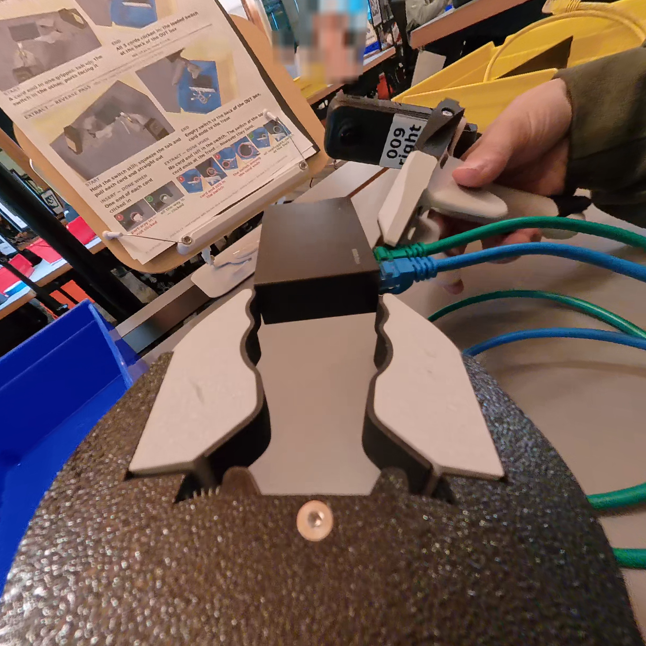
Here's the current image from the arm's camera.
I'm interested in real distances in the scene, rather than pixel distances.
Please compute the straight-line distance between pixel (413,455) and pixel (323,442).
About 16.5 centimetres, straight-line.
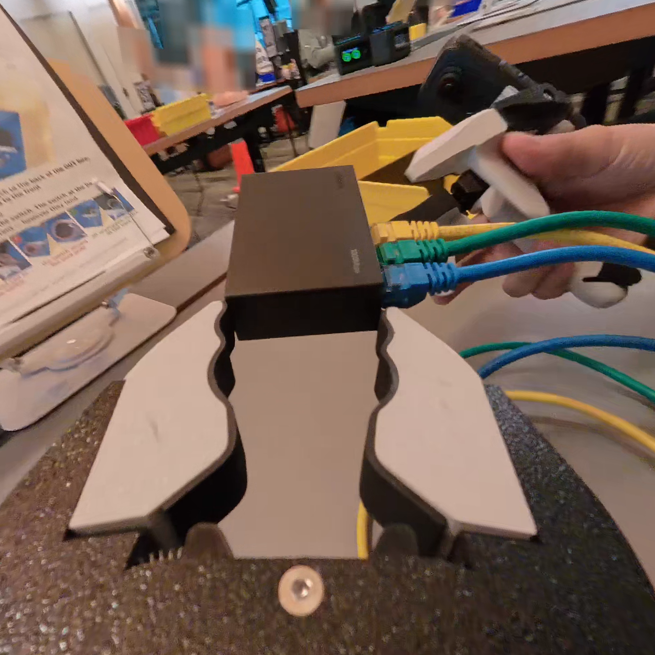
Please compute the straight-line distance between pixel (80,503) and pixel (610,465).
About 26.1 centimetres, straight-line.
